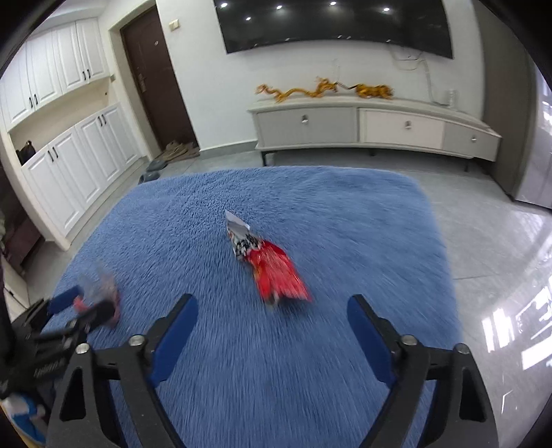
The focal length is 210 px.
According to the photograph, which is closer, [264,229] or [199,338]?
[199,338]

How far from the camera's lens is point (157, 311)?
7.11 inches

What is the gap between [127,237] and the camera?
28.3 cm

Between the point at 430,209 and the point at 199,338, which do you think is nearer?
the point at 199,338

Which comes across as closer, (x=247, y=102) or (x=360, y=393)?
(x=360, y=393)

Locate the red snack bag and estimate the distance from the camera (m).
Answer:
[269, 265], 0.173 m

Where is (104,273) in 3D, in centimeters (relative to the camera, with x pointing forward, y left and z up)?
(23.7, 24.8, -4.9)

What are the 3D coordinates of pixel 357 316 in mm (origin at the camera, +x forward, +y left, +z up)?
(97, -43, -39)

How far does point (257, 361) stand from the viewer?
13.6 cm

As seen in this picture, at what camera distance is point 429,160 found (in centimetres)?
112.8

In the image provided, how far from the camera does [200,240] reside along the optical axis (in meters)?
0.238

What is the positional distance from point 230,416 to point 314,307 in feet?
0.348

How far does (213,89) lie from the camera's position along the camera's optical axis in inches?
48.61

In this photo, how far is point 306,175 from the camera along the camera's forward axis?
28.1cm

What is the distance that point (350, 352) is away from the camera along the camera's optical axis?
0.127m

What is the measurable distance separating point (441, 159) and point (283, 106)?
1.203 m

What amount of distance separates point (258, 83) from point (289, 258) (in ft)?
4.820

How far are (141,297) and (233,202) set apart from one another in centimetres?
16.7
